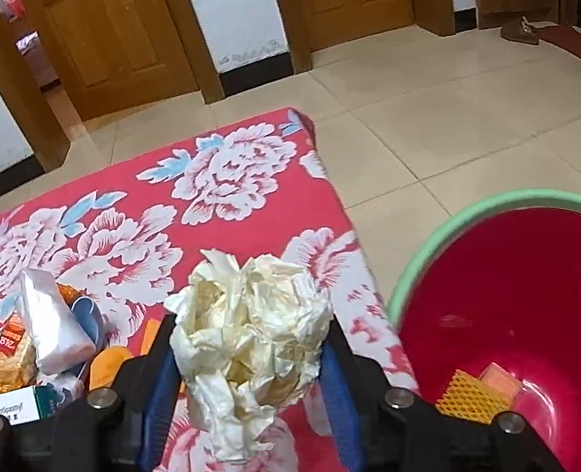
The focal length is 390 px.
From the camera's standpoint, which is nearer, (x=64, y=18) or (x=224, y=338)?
(x=224, y=338)

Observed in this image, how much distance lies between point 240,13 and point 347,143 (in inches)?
31.45

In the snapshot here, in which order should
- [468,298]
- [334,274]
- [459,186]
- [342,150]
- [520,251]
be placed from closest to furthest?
[334,274], [520,251], [468,298], [459,186], [342,150]

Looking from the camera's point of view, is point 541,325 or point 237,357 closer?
point 237,357

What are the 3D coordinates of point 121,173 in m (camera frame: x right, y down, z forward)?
(-0.174, -0.065, 0.375)

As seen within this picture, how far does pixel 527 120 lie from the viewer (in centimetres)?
119.1

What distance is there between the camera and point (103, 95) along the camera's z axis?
6.194 feet

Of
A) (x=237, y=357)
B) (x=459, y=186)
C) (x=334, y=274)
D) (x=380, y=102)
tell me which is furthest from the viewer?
(x=380, y=102)

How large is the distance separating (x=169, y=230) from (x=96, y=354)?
0.116 metres

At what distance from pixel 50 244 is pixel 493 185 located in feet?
3.555

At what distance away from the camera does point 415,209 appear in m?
1.019

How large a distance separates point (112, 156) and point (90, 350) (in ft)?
5.340

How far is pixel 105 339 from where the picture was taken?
231 millimetres

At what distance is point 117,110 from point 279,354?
2213 millimetres

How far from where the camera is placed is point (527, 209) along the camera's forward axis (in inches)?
10.10

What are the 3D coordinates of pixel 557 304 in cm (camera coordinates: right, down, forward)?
(24.9, 6.4, 29.6)

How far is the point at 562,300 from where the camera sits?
0.291 m

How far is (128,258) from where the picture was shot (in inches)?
11.10

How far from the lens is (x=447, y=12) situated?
5.790 ft

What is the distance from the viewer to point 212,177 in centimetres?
33.3

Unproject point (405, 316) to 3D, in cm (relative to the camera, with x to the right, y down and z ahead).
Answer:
(7.6, 5.2, 24.6)

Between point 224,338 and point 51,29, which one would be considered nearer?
point 224,338

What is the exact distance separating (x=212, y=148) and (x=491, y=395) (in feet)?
1.245
